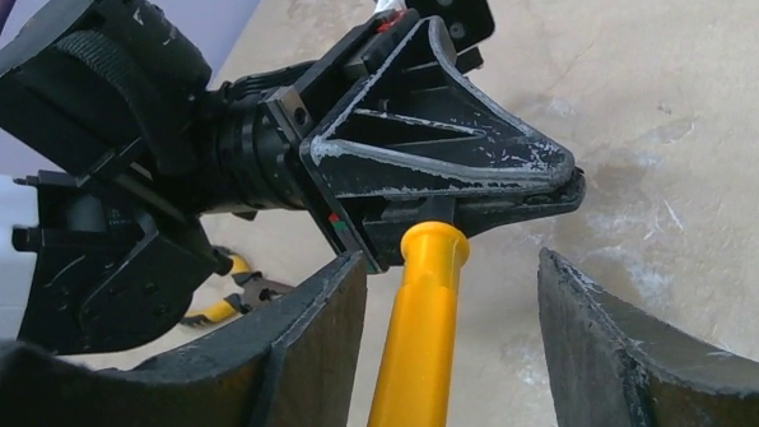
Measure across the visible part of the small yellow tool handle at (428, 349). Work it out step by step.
Actual size: about 1.5 cm
Edges: (386, 343), (453, 354)
Size in the image = sqrt((453 - 386)^2 + (354 - 343)^2) = 68 px
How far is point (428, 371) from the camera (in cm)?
11.5
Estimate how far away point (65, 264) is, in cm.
22.1
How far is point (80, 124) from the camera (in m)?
0.212
